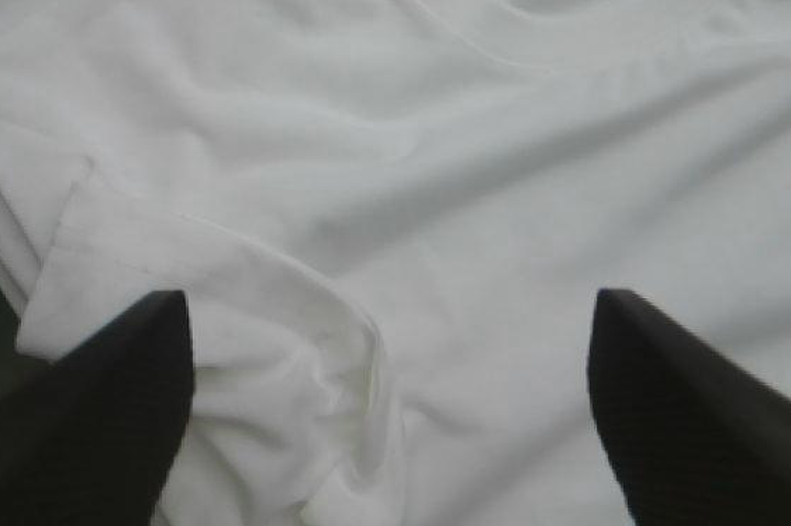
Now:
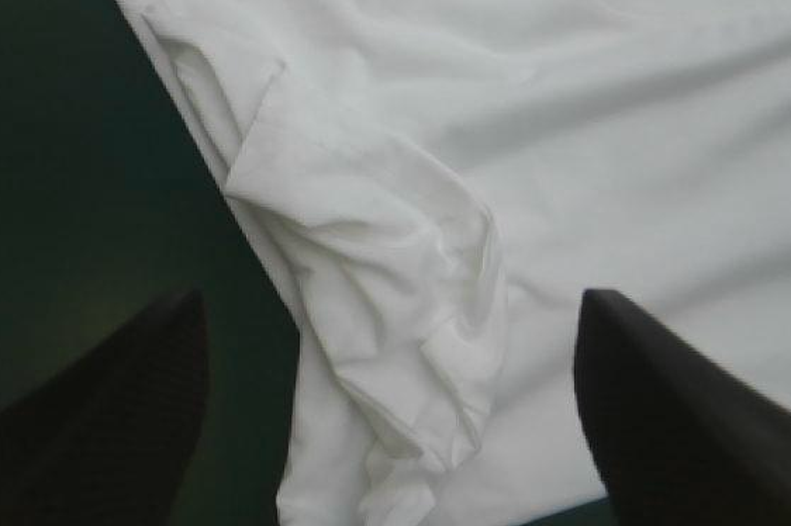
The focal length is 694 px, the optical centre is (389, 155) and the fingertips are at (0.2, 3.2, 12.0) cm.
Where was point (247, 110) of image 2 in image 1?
[43, 230]
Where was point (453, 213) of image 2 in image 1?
[331, 328]
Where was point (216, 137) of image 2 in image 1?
[9, 265]
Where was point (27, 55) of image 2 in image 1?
out of view
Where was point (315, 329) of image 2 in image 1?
[165, 512]
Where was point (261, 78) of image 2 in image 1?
[60, 185]
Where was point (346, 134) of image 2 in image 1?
[182, 249]
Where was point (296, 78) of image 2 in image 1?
[111, 179]
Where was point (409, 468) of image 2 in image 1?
out of view
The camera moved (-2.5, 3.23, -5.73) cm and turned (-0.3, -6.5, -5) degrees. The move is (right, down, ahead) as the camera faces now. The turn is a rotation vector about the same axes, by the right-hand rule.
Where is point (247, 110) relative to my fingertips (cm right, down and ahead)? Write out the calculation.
Match in image 1: (43, 230)
Lens distortion: small
Corrected for the turn = (43, 230) rotated by (0.3, 6.5, 5) degrees = (132, 197)
Disparity in x = 132 − 247 = -115 px
Pixels from centre = 132 − 389 = -257 px
Depth = (focal length × move right − pixels from centre × move ahead) ÷ disparity = (694 × (-2.5) − (-257) × (-5.73)) ÷ (-115) = (-1735 − 1472.61) ÷ (-115) = -3207.61 ÷ (-115) = 27.9 cm
Right of the camera = (x − centre x) × depth ÷ focal length = (247 − 389) × 27.9 ÷ 694 = -5.7 cm
Down from the camera = (y − centre y) × depth ÷ focal length = (110 − 155) × 27.9 ÷ 694 = -1.8 cm
From the fingertips = (right, down, depth) − fingertips = (-5.7, -1.8, 27.9) − (0.2, 3.2, 12.0) = (-5.9, -5.0, 15.9) cm
Between the fingers? no
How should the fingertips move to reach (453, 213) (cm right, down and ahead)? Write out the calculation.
Match in image 1: (331, 328)
Lens distortion: small
Corrected for the turn = (331, 328) rotated by (0.3, 6.5, 5) degrees = (395, 321)
Disparity in y = 321 − 213 = 108 px
Pixels from centre = 321 − 155 = 166 px
Depth = (focal length × move down − pixels from centre × move ahead) ÷ disparity = (694 × 3.23 − 166 × (-5.73)) ÷ 108 = (2241.62 − (-951.18)) ÷ 108 = 3192.8 ÷ 108 = 29.6 cm
Right of the camera = (x − centre x) × depth ÷ focal length = (453 − 389) × 29.6 ÷ 694 = 2.7 cm
Down from the camera = (y − centre y) × depth ÷ focal length = (213 − 155) × 29.6 ÷ 694 = 2.5 cm
From the fingertips = (right, down, depth) − fingertips = (2.7, 2.5, 29.6) − (0.2, 3.2, 12.0) = (2.5, -0.7, 17.6) cm
Between the fingers? no
